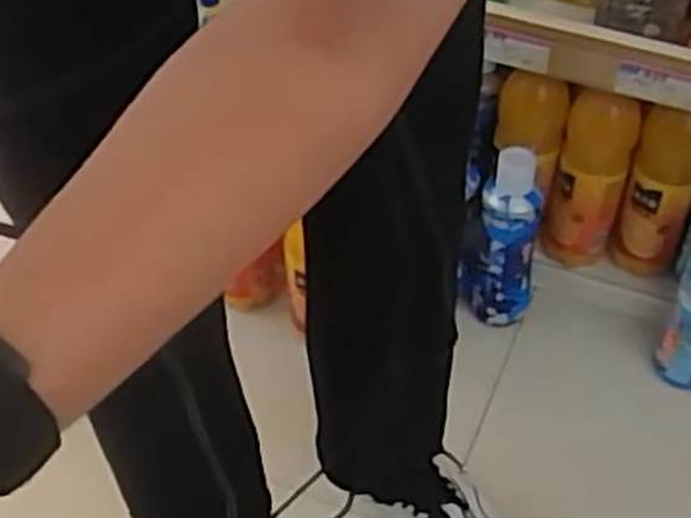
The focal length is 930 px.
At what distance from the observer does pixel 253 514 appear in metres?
0.963

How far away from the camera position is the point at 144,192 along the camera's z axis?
30.9 cm

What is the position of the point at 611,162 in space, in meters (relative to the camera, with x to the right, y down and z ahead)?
(0.357, -0.129, 1.222)

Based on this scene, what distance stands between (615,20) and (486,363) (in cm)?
56.0

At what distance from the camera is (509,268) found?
4.272ft

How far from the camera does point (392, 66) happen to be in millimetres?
312

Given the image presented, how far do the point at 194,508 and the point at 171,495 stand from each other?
0.028 m

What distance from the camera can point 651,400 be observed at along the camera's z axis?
1433mm

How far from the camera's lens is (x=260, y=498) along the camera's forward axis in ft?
3.171

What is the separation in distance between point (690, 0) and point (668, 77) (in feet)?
0.271

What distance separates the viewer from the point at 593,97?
1.211 meters

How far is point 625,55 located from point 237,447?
59.1cm

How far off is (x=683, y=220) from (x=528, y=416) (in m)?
0.416

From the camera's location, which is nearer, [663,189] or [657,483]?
[663,189]

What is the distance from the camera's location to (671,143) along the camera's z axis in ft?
3.918

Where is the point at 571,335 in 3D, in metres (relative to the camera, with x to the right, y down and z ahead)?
(0.366, 0.124, 1.478)

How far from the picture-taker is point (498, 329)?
1375 mm

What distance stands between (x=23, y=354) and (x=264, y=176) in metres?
0.091

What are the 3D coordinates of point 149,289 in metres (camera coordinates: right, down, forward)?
(-0.060, 0.009, 0.294)

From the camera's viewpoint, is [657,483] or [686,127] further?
[657,483]
